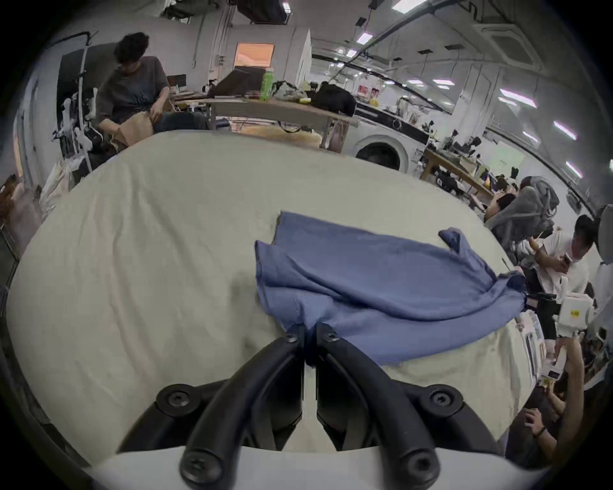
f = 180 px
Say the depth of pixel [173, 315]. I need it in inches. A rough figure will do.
approximately 7in
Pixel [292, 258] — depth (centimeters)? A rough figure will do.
approximately 23cm
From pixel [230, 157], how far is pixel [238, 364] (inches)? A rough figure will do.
approximately 21in
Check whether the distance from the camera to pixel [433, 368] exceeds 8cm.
yes
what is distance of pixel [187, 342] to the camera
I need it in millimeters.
approximately 155mm
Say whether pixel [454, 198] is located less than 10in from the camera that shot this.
no
